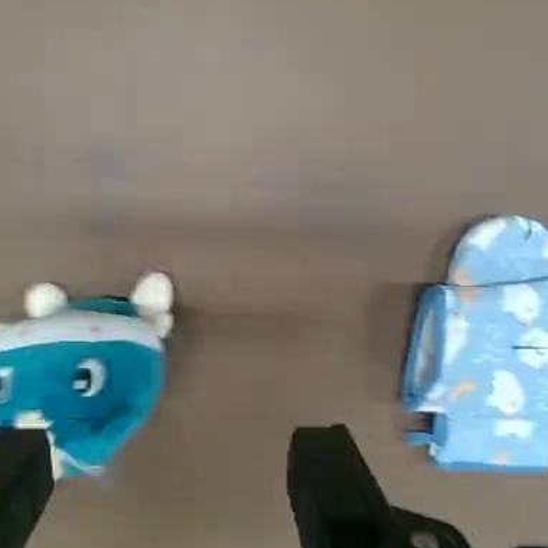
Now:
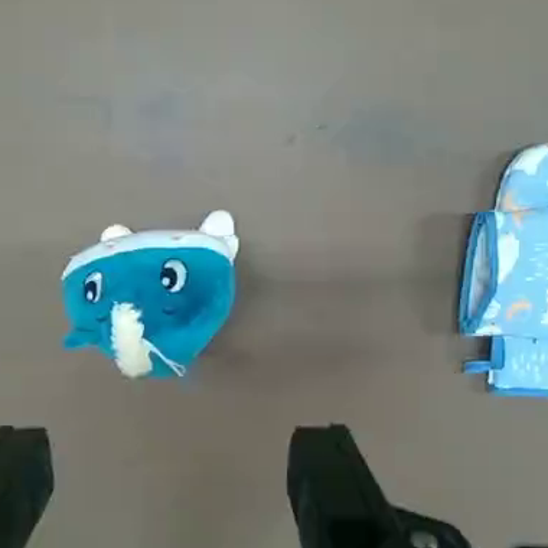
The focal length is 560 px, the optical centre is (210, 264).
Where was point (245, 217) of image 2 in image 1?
[188, 274]
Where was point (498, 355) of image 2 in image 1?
[440, 431]
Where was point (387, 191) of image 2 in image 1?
[336, 257]
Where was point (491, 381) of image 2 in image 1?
[432, 453]
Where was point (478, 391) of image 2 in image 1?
[419, 462]
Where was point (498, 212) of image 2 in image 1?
[448, 290]
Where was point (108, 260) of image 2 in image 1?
[18, 353]
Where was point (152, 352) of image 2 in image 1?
[63, 460]
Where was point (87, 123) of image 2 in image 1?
[15, 171]
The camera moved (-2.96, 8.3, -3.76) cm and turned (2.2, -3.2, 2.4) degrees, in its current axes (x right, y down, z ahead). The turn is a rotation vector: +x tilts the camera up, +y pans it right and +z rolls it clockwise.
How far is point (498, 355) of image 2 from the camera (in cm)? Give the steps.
Match in image 1: (440, 431)
Lens distortion: small
Without the rotation = (440, 431) rotated by (-2.2, 3.2, -2.4) degrees = (488, 448)
Shift in y = 448 − 355 = 93 px
Pixels from centre = 448 − 264 = 184 px
Depth = (focal length × move down − pixels from centre × move ahead) / shift = (560 × 8.3 − 184 × (-3.76)) / 93 = (4648 − (-691.84)) / 93 = 5339.84 / 93 = 57.4 cm
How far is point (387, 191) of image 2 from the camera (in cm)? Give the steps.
Match in image 1: (336, 257)
Lens distortion: small
Without the rotation = (336, 257) rotated by (-2.2, 3.2, -2.4) degrees = (369, 273)
Shift in y = 273 − 191 = 82 px
Pixels from centre = 273 − 264 = 9 px
Depth = (focal length × move down − pixels from centre × move ahead) / shift = (560 × 8.3 − 9 × (-3.76)) / 82 = (4648 − (-33.84)) / 82 = 4681.84 / 82 = 57.1 cm
